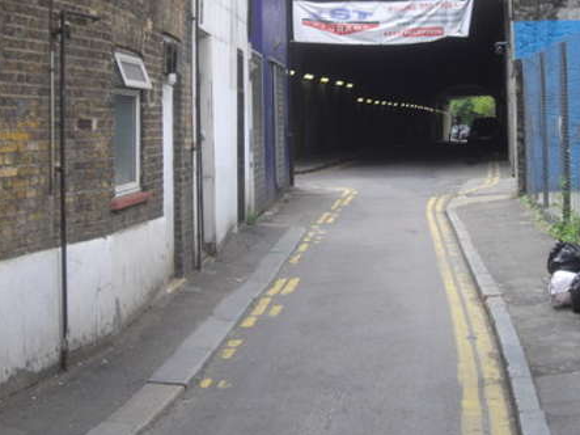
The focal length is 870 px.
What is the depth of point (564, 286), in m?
8.594
